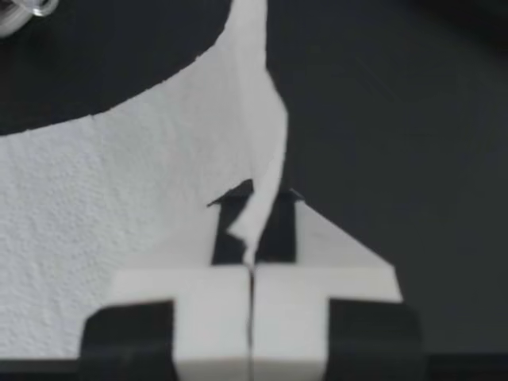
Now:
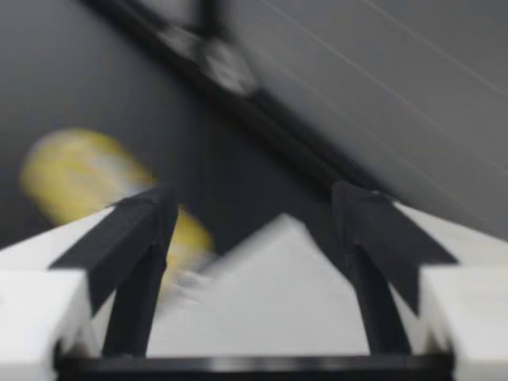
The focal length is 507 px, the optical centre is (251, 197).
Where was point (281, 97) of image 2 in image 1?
out of view
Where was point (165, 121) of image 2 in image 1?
out of view
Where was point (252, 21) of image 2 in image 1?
out of view
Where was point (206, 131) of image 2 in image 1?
out of view
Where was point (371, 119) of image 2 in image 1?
out of view
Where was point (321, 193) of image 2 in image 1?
out of view
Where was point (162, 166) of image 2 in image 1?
out of view
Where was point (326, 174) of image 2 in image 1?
out of view
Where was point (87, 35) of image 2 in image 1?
out of view
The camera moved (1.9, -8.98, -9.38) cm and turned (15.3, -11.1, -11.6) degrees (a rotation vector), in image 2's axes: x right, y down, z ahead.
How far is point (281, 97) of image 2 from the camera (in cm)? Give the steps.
Match in image 1: out of view, so can't triangulate
Depth ~ 44.9 cm
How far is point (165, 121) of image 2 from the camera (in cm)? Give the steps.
Match in image 1: out of view, so can't triangulate
Depth ~ 43.8 cm
